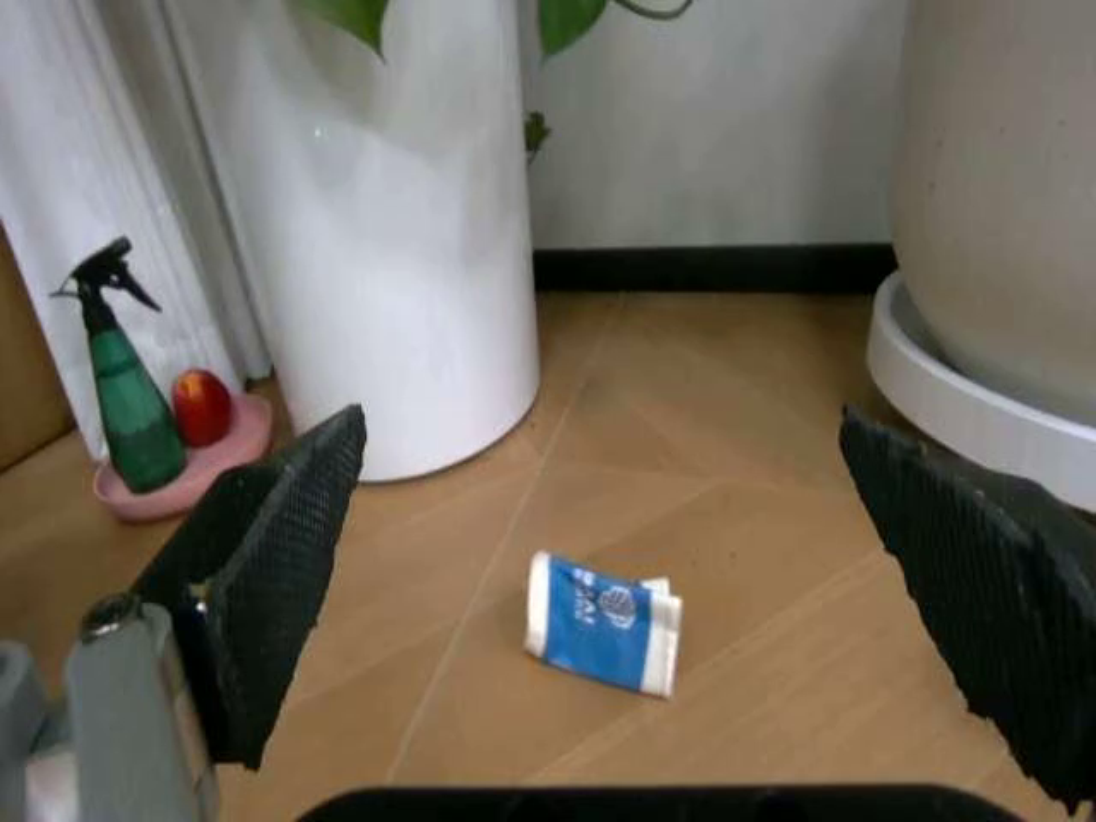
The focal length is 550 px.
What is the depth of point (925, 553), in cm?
9.4
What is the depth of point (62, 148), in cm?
67.3
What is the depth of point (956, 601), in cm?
8.8
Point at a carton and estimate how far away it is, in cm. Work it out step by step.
Pixel: (601, 625)
Edges: (526, 608), (678, 641)
Size in pixels = sqrt((678 - 526)**2 + (641 - 608)**2) = 156 px
Physical size ~ 11.5 cm
Distance from the camera = focal length * physical size / size in pixels = 550 * 11.5 / 156 = 40.5 cm
